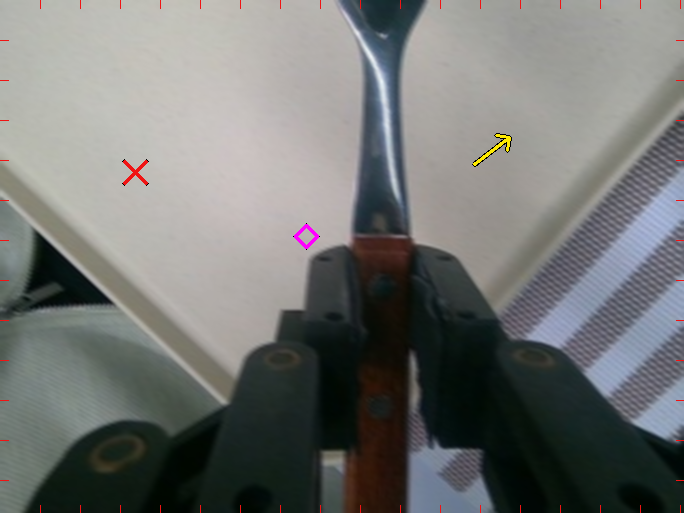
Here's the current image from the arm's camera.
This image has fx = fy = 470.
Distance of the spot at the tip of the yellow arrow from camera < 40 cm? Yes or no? Yes.
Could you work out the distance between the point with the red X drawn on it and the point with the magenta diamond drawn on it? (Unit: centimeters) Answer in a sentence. The distance of the point with the red X drawn on it from the point with the magenta diamond drawn on it is about 8.4 cm.
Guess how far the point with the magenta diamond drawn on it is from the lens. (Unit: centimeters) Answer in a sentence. The estimated depth of the point with the magenta diamond drawn on it from the camera is 18.5 cm.
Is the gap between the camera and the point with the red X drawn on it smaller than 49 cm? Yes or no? Yes.
